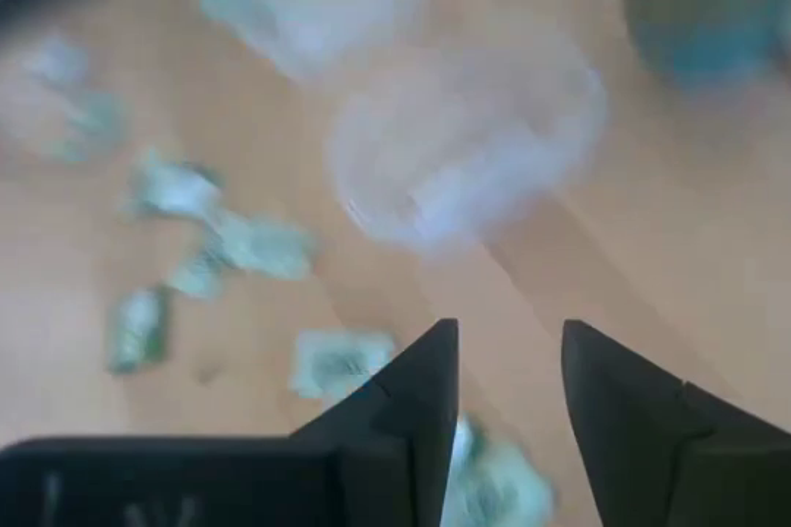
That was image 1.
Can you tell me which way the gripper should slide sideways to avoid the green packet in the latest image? Right.
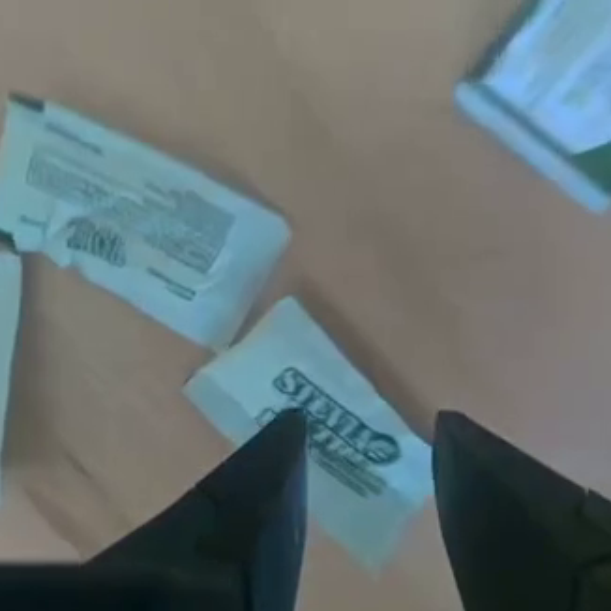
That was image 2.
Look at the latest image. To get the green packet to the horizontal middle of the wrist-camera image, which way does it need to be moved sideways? Left.
